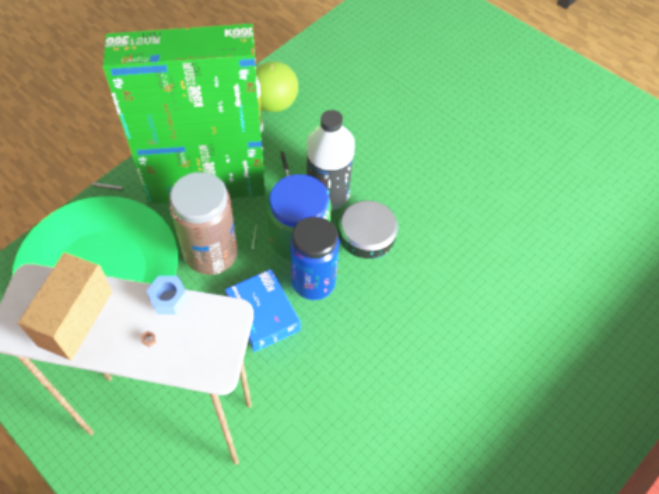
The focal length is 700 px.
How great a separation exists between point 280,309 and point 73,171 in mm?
1235

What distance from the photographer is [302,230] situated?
899 millimetres

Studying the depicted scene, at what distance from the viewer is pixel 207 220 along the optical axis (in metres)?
0.890

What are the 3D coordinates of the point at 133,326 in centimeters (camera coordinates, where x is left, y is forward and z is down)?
(18.3, 64.4, 7.4)

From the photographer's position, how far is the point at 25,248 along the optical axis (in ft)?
3.266

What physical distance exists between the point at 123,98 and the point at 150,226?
8.82 inches

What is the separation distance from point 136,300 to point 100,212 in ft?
1.405

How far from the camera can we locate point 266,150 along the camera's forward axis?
1129mm

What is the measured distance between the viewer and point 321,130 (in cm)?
95.7

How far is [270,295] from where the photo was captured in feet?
3.165

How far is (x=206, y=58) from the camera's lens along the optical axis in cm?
82.8

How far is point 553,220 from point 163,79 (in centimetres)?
60.6

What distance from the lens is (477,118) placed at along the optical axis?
1.175 m

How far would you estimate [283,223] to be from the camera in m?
0.948

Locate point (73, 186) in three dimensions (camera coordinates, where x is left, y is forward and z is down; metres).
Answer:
(0.721, 1.925, -0.169)

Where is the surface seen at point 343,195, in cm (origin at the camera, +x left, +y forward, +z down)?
(-2.0, 105.3, -7.7)

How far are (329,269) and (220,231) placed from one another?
153mm
